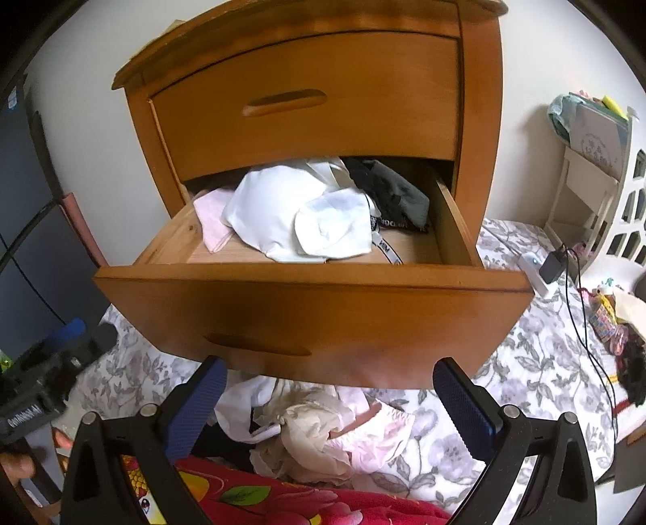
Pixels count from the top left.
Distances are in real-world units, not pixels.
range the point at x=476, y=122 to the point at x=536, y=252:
0.50 meters
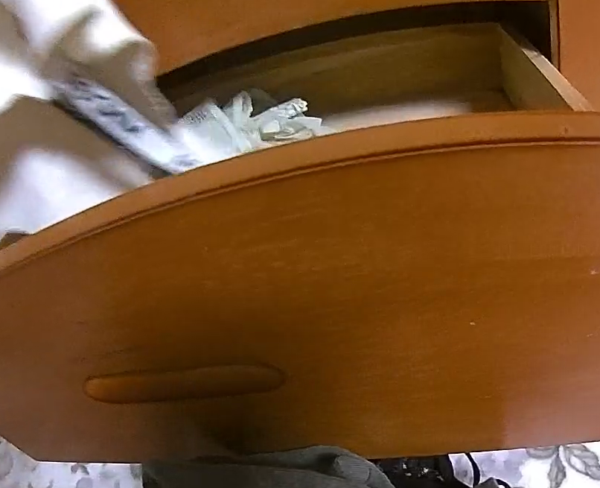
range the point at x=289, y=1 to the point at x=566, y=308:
0.24 meters
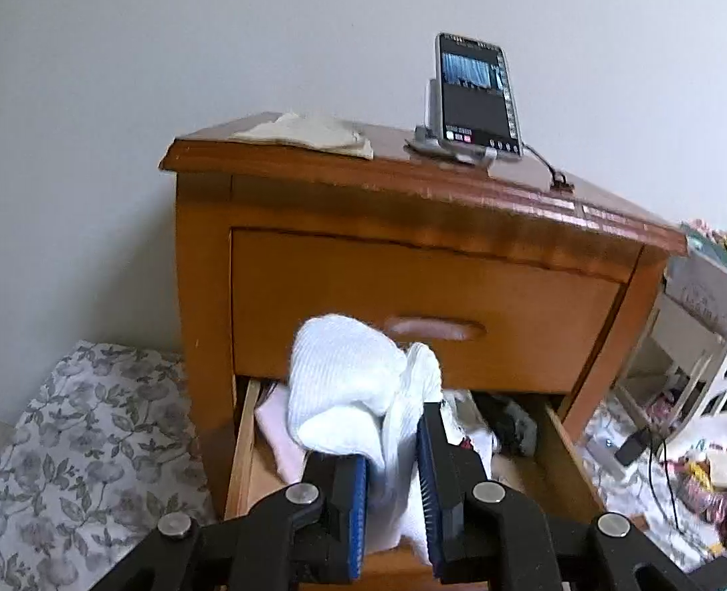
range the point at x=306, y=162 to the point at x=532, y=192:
0.17 meters
